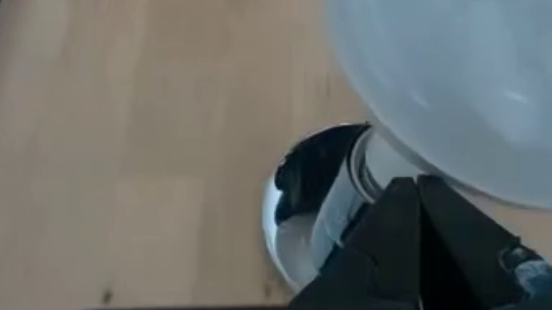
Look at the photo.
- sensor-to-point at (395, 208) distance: 8.7 centimeters
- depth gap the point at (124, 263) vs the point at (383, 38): 15.5 centimeters
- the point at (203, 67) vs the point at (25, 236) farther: the point at (203, 67)
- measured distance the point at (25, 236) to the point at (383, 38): 21.7 centimeters
